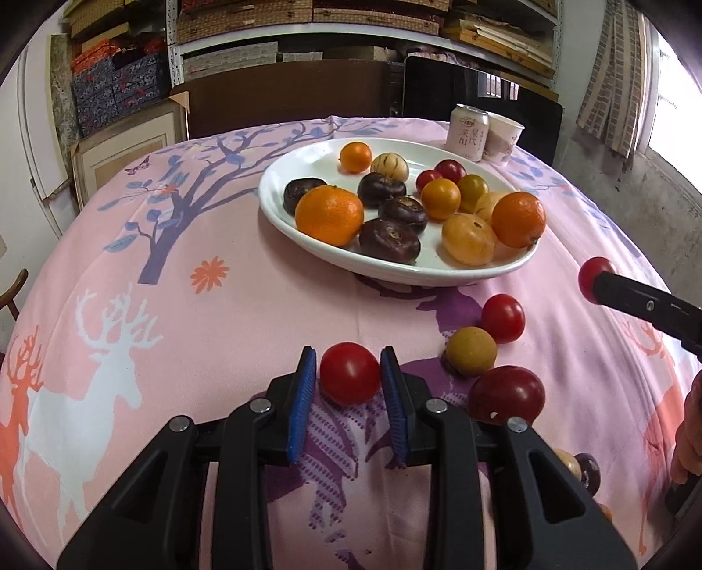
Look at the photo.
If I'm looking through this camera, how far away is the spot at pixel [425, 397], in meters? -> 0.084 meters
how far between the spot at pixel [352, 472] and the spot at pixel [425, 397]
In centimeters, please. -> 5.8 centimeters
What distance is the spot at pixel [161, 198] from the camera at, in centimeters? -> 26.9 centimeters
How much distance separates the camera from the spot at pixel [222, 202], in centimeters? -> 24.7 centimeters
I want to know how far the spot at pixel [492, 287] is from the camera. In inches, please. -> 7.3 inches
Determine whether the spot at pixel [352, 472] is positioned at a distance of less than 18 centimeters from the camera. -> Yes
